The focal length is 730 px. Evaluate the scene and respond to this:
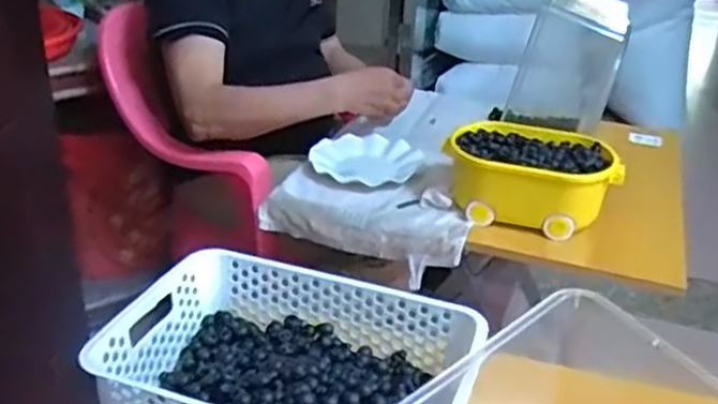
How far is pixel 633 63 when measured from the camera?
2.623 meters

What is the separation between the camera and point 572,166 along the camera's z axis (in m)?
1.009

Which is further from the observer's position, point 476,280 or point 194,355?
point 476,280

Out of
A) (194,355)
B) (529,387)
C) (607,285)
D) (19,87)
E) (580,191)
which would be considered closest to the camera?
(529,387)

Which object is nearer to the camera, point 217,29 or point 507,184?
point 507,184

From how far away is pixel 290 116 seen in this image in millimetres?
1221

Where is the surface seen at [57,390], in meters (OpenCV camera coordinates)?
(-0.413, 0.258, 1.015)

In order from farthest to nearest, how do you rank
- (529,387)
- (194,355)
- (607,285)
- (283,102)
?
1. (607,285)
2. (283,102)
3. (194,355)
4. (529,387)

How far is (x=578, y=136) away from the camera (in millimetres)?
1108

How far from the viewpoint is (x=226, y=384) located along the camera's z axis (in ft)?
2.161

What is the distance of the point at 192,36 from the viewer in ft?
3.984

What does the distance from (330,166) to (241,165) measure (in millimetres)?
147

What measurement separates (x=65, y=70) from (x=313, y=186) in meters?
0.588

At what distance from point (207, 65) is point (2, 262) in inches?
18.65

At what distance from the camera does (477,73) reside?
2.666m

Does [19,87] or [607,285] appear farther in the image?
[607,285]

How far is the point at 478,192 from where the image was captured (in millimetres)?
1039

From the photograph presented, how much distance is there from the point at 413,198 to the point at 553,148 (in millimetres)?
223

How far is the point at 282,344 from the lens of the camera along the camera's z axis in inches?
28.48

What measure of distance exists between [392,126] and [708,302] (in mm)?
910

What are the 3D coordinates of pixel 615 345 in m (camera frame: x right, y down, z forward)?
(0.453, 0.254, 1.288)

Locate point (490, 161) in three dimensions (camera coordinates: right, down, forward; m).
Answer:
(0.185, -0.057, 1.031)

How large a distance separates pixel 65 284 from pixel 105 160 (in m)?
0.629
